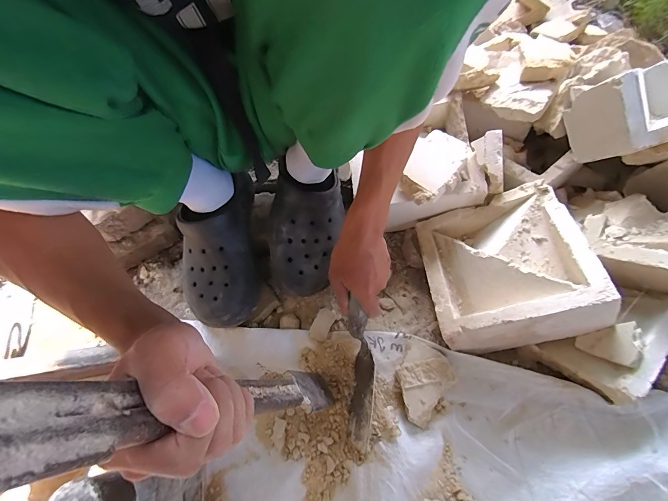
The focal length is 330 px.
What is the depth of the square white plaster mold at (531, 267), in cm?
47.4
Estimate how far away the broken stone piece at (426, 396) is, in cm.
45.0
